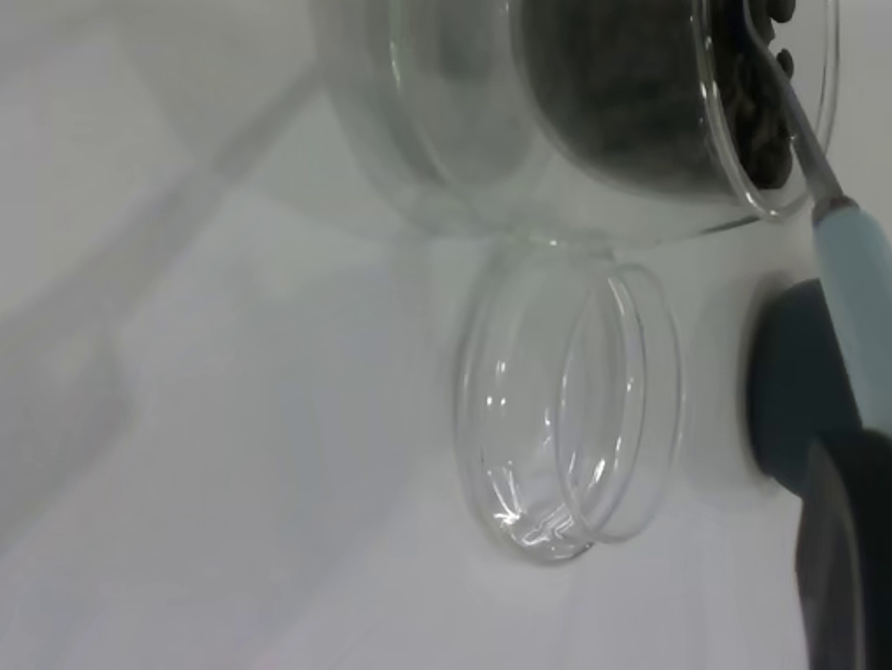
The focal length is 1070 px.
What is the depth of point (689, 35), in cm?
19.3
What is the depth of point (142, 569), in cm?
18.9
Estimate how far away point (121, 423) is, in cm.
18.5
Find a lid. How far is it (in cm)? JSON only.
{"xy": [568, 416], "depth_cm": 31.2}
